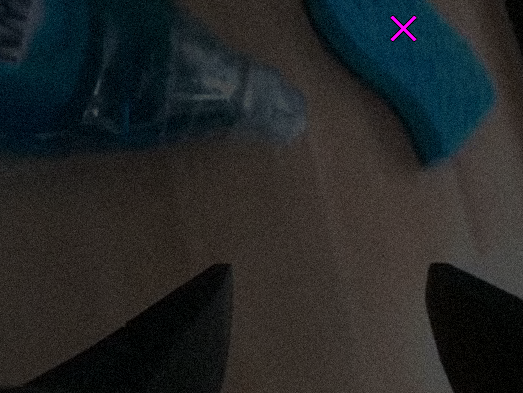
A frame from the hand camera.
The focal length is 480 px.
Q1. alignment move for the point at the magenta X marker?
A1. 1.7 inches right and 2.0 inches up.

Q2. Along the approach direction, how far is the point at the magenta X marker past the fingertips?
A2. 5.9 inches.

